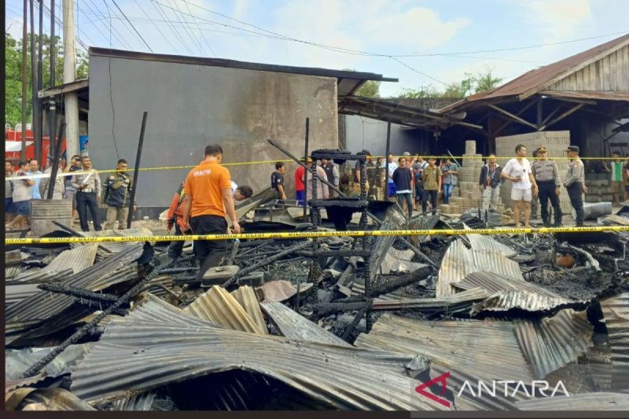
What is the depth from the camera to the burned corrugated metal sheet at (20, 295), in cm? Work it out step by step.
Opposite edges: (5, 300), (38, 284)
Physical size parallel to the image plane: about 31.4 cm
Apparent size = sqrt((38 - 5)^2 + (300 - 284)^2) = 37 px
Focal length: about 510 px
Depth = focal length * physical size / apparent size = 510 * 31.4 / 37 = 432.8 cm
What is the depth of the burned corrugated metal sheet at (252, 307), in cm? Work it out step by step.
Opposite edges: (235, 289), (268, 333)
Physical size parallel to the image plane: about 40.2 cm
Apparent size = sqrt((268 - 235)^2 + (333 - 289)^2) = 55 px
Depth = focal length * physical size / apparent size = 510 * 40.2 / 55 = 372.8 cm
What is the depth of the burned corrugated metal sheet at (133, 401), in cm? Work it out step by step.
Opposite edges: (112, 402), (154, 402)
Physical size parallel to the image plane: about 21.8 cm
Apparent size = 154 - 112 = 42 px
Depth = focal length * physical size / apparent size = 510 * 21.8 / 42 = 264.7 cm
